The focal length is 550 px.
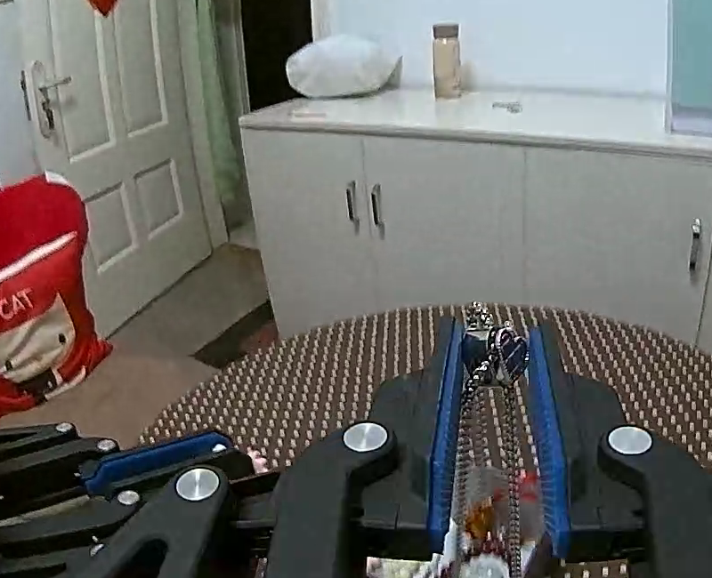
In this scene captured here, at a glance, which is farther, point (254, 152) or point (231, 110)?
point (231, 110)

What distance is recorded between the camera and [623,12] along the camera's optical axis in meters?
1.113

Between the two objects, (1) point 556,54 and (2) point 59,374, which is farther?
(1) point 556,54

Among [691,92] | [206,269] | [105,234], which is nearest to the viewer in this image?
[691,92]

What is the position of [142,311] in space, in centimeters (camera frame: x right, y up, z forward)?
(-86.5, -11.5, 210.6)

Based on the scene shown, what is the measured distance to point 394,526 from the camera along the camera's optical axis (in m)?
0.072

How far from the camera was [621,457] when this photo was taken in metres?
0.071

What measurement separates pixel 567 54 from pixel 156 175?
1.623 m

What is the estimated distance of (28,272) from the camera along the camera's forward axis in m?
0.931

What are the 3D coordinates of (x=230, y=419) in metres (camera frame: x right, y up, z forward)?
(-0.114, -0.115, 0.469)

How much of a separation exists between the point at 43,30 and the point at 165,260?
1.052m

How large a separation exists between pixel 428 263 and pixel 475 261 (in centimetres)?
11.7

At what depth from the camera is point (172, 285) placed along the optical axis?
228.0cm

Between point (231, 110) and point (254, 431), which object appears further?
point (231, 110)

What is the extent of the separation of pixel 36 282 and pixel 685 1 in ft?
4.291

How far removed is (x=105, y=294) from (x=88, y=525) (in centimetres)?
200.6

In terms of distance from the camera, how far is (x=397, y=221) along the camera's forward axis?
1212 millimetres

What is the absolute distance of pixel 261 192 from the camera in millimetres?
1421

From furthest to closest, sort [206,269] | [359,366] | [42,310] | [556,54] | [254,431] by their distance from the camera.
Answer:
1. [206,269]
2. [556,54]
3. [42,310]
4. [359,366]
5. [254,431]

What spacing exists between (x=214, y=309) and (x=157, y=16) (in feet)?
3.819

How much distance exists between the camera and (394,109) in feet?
4.146

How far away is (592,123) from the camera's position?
1.002 meters

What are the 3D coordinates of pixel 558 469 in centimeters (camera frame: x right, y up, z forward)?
(2.8, -2.7, 7.3)
